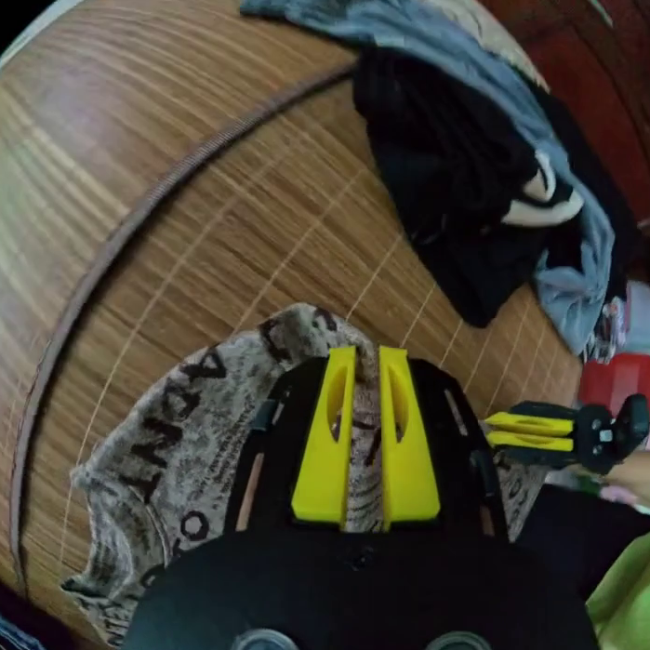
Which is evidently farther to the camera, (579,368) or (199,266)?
(579,368)

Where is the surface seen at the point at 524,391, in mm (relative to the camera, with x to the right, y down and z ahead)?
(294, 93, 304)

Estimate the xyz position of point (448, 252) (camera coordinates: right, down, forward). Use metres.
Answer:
(0.132, -0.082, 0.261)

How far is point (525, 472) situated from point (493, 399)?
150 mm

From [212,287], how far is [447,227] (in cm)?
23.5

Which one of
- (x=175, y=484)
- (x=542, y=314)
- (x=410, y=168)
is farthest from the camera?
(x=542, y=314)

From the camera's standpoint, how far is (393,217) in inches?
10.02

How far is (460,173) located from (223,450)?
0.34m

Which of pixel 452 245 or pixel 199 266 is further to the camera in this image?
pixel 452 245

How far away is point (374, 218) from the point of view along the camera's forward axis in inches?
9.74

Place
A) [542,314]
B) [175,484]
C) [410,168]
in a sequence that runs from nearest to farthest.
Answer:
[175,484], [410,168], [542,314]

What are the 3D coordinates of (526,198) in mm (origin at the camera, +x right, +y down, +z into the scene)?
(229, -160, 232)

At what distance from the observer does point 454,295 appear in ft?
0.87

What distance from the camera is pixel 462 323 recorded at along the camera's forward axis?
10.84 inches

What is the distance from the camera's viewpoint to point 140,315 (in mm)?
180

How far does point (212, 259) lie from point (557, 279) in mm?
448

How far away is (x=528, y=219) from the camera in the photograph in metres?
0.24

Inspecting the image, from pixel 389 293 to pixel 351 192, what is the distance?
0.348ft

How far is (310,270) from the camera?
8.83 inches

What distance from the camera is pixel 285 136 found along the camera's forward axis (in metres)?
0.22

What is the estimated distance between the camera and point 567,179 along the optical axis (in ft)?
0.91

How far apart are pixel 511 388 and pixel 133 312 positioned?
0.44 m

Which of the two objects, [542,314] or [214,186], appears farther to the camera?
[542,314]
